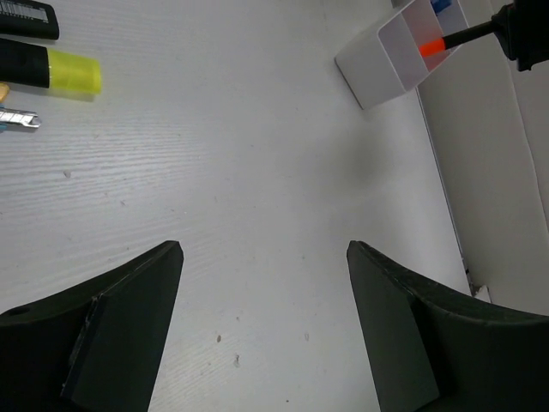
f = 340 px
Prompt: Estimate how far the spot at x=397, y=208 lies from the yellow-ended highlighter at x=53, y=69 in the physical scene.
Response: 47 cm

Prompt: depth from camera for the yellow-ended highlighter at x=53, y=69
Response: 22 cm

Prompt: Seen from the camera, which is farther off, the spot at x=213, y=56 or the spot at x=536, y=296?
Response: the spot at x=536, y=296

